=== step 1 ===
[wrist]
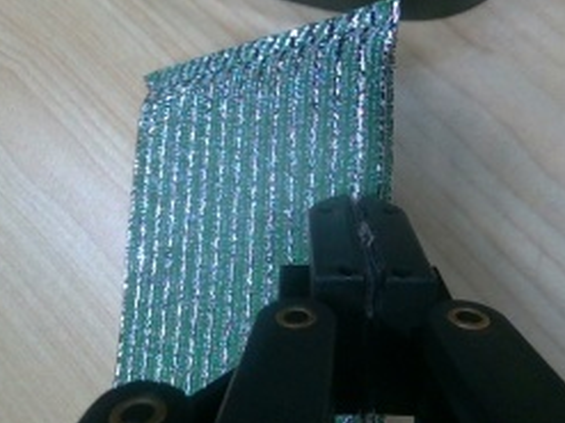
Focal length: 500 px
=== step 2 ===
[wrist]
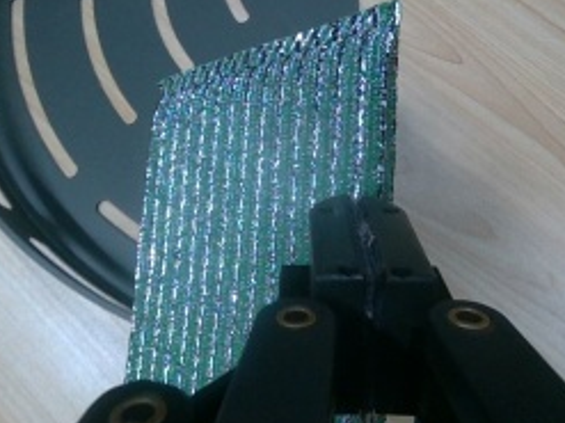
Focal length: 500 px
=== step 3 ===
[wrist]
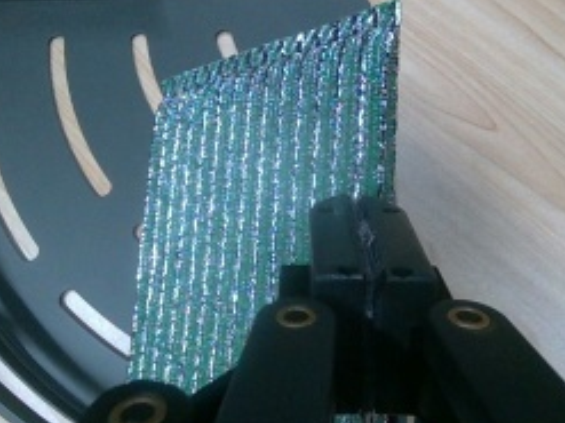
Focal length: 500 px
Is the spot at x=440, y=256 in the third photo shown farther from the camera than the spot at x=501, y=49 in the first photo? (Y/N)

Y

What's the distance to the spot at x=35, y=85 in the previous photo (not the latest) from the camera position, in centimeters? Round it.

27 cm

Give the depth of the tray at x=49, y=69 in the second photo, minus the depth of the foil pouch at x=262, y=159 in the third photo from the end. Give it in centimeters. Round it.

13 cm

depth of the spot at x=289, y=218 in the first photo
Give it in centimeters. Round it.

13 cm

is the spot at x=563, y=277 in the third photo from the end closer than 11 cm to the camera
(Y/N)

N

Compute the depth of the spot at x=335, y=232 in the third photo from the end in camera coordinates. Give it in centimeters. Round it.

9 cm

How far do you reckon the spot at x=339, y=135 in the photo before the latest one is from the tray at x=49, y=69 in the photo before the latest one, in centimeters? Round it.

21 cm

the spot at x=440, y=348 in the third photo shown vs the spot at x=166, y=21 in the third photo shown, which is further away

The spot at x=166, y=21 in the third photo shown

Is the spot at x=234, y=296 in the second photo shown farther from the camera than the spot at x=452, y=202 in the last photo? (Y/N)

N

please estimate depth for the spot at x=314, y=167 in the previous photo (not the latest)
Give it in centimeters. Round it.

14 cm

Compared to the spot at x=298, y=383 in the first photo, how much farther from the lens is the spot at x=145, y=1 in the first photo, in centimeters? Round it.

13 cm

